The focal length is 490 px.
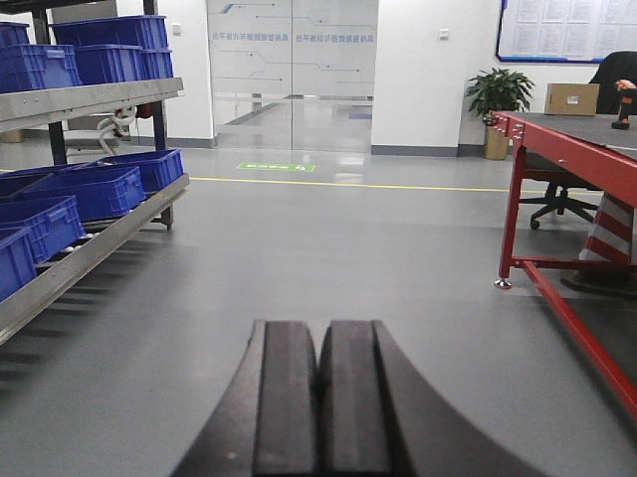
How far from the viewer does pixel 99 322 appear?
1.966 m

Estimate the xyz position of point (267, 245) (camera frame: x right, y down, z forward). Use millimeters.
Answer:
(-294, 126, 2737)

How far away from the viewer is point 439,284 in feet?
7.522

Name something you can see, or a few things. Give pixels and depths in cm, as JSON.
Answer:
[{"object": "package", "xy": [571, 98], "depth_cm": 236.9}, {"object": "red table", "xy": [557, 147], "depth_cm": 171.8}]

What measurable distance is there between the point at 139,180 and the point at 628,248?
221.4 centimetres

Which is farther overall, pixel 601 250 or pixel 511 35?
pixel 511 35

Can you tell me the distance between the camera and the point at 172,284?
89.84 inches

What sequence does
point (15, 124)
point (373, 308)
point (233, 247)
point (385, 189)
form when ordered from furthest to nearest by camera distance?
point (385, 189) > point (233, 247) > point (373, 308) > point (15, 124)

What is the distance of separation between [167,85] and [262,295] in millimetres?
1166

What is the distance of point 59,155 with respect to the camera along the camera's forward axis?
2842 millimetres

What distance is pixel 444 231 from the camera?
2990 mm

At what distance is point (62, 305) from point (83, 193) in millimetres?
490

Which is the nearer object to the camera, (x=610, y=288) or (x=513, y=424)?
(x=513, y=424)

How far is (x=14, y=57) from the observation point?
151.2cm

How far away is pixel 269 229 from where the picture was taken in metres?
3.018

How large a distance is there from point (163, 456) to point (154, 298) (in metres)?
0.939

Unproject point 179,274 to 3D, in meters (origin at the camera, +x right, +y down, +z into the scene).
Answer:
(-0.682, 0.250, 2.387)

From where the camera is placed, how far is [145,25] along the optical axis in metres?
2.311
